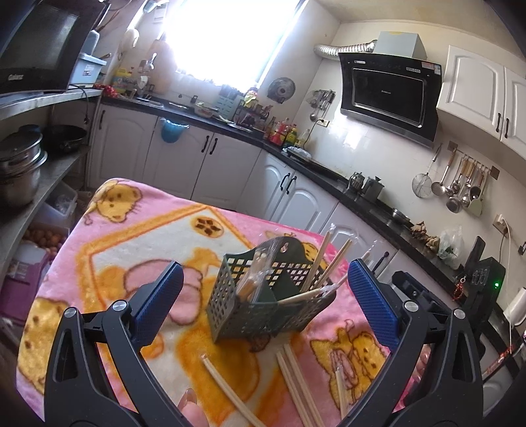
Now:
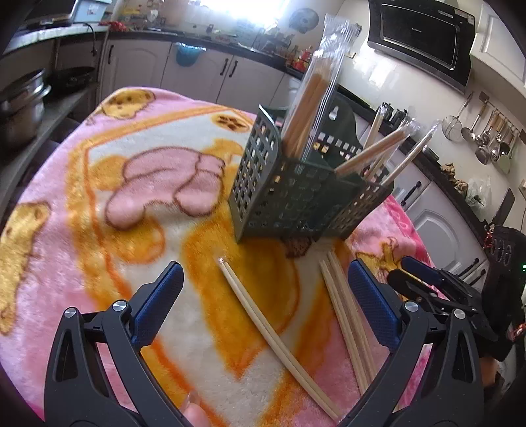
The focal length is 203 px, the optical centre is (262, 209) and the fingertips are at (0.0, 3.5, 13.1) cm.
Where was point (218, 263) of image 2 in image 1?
[201, 358]
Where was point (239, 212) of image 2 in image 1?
[214, 324]
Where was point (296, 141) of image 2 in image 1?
[246, 295]
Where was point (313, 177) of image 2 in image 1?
[263, 308]
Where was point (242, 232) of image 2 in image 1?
[217, 337]
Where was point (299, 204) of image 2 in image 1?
[256, 321]
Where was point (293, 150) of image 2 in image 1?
[245, 299]
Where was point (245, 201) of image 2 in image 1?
[217, 319]
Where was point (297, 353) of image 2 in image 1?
[257, 413]
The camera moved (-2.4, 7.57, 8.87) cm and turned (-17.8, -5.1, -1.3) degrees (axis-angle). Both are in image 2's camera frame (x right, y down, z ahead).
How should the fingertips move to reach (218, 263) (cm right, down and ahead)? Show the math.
Same point in image 1: (201, 358)
Lens distortion: too large to triangulate
Estimated depth ≈ 18.3 cm
Right of the camera ≈ -4.1 cm
Down from the camera ≈ 5.0 cm
From the fingertips = (right, down, depth) − fingertips = (-4.1, 5.0, 18.3) − (0.0, 3.5, 13.1) = (-4.1, 1.5, 5.2) cm
Would closing now pinch that exact spot? no
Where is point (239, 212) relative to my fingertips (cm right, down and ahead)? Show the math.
Same point in image 1: (214, 324)
Lens distortion: too large to triangulate
Estimated depth ≈ 21.0 cm
Right of the camera = (x − centre x) × depth / focal length = (239 − 262) × 21.0 / 203 = -2.4 cm
Down from the camera = (y − centre y) × depth / focal length = (212 − 209) × 21.0 / 203 = 0.3 cm
From the fingertips = (right, down, depth) − fingertips = (-2.4, 0.3, 21.0) − (0.0, 3.5, 13.1) = (-2.4, -3.2, 7.9) cm
Would closing now pinch that exact spot? no
